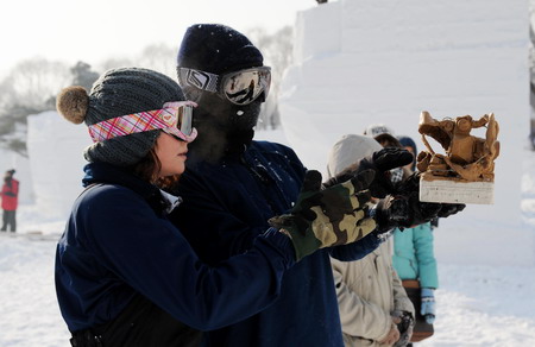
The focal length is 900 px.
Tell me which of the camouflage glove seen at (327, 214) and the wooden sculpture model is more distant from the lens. The wooden sculpture model
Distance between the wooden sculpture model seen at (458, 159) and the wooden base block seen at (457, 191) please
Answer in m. 0.13 metres
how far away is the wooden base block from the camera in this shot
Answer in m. 2.23 metres
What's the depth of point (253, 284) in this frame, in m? 1.92 metres
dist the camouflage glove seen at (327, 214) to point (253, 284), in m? 0.24 metres
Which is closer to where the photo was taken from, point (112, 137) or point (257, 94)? Point (112, 137)
